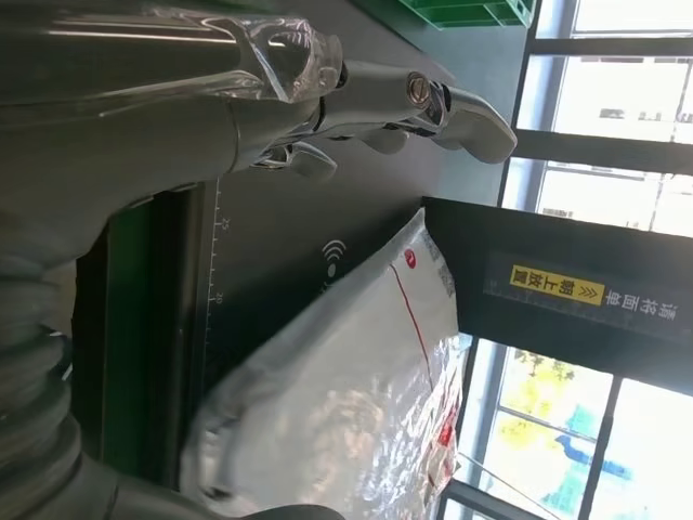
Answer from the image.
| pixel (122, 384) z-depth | 315 millimeters |
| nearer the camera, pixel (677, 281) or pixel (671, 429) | pixel (677, 281) |
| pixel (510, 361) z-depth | 3423 millimeters |
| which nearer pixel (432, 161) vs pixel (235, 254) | pixel (235, 254) |
